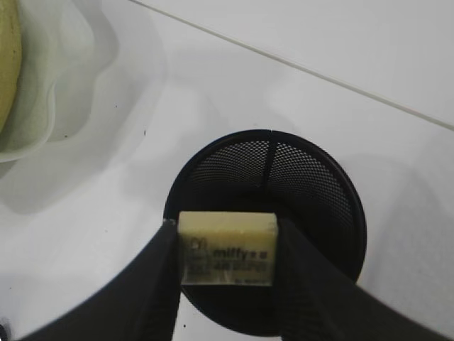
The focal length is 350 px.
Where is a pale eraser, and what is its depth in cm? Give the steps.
Pixel: (228, 247)
Endpoints: (179, 248), (275, 249)
Size in pixels = sqrt((275 - 179)^2 + (249 - 248)^2) = 96 px
Real size: about 2.9 cm
Depth = focal length * real size / size in pixels = 350 * 2.9 / 96 = 10.6 cm
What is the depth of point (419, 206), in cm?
24.4
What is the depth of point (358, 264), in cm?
13.8
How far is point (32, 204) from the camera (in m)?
0.26
